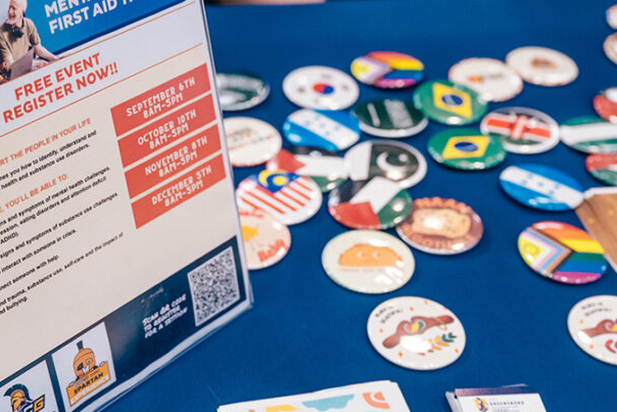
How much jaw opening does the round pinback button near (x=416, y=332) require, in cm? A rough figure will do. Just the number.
6
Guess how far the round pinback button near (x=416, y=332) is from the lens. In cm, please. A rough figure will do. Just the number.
64
